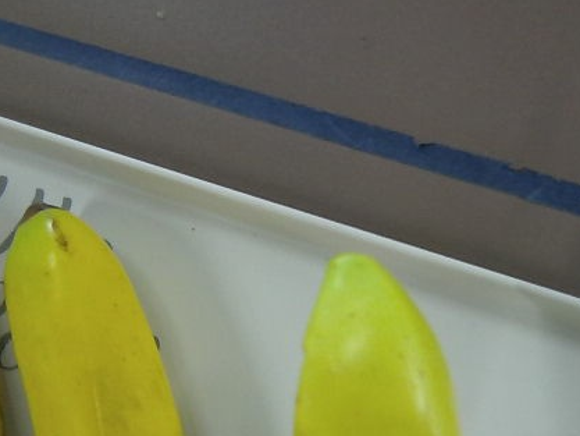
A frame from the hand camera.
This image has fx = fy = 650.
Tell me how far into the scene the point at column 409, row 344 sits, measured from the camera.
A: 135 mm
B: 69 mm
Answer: A: 135 mm
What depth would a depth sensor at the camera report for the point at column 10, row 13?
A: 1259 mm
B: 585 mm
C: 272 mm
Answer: C: 272 mm
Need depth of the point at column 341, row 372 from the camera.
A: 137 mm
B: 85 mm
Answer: A: 137 mm
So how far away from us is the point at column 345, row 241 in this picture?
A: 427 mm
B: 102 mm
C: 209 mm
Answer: C: 209 mm
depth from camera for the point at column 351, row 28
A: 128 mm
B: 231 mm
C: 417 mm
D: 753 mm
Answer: B: 231 mm
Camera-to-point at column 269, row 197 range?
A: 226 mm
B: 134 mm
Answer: A: 226 mm
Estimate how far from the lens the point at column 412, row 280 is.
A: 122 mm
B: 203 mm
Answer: B: 203 mm
